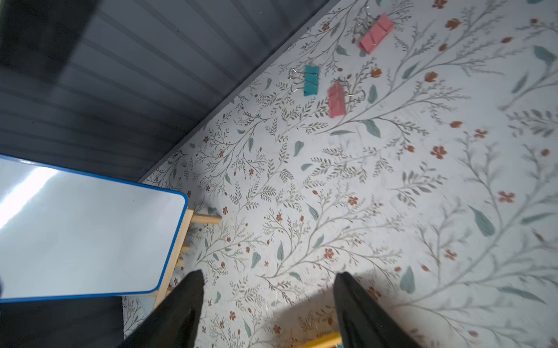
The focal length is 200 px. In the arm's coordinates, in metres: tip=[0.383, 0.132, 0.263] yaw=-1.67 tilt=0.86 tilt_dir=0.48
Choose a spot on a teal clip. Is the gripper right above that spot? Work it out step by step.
Teal clip: pixel (311, 80)
Spot straight below the gripper: (358, 239)
Offset right in the picture ≈ -0.058 m
Offset up in the picture ≈ 0.267 m
Picture right, in the arm's axes = (cos(yaw), sin(yaw)) = (cos(-1.67), sin(-1.67)) = (-0.099, -0.995)
Picture up, in the arm's axes = (-sin(yaw), cos(yaw)) = (0.995, -0.099)
Move = offset right × picture right + offset up × picture up = -0.058 × (-0.099, -0.995) + 0.267 × (0.995, -0.099) = (0.271, 0.031) m
New position = tip + move = (0.383, 0.132) + (0.271, 0.031) = (0.654, 0.163) m
Distance to move = √(0.271² + 0.031²) = 0.273 m
Lined up (within 0.02 m)? 0.273 ≥ 0.02, so no
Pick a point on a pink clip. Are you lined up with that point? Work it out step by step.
Pink clip: pixel (336, 100)
Spot straight below the gripper: (358, 239)
Offset right in the picture ≈ -0.015 m
Offset up in the picture ≈ 0.217 m
Picture right, in the arm's axes = (cos(yaw), sin(yaw)) = (cos(-1.67), sin(-1.67)) = (-0.099, -0.995)
Picture up, in the arm's axes = (-sin(yaw), cos(yaw)) = (0.995, -0.099)
Move = offset right × picture right + offset up × picture up = -0.015 × (-0.099, -0.995) + 0.217 × (0.995, -0.099) = (0.217, -0.007) m
New position = tip + move = (0.383, 0.132) + (0.217, -0.007) = (0.600, 0.125) m
Distance to move = √(0.217² + (-0.007)²) = 0.217 m
Lined up (within 0.02 m)? 0.217 ≥ 0.02, so no
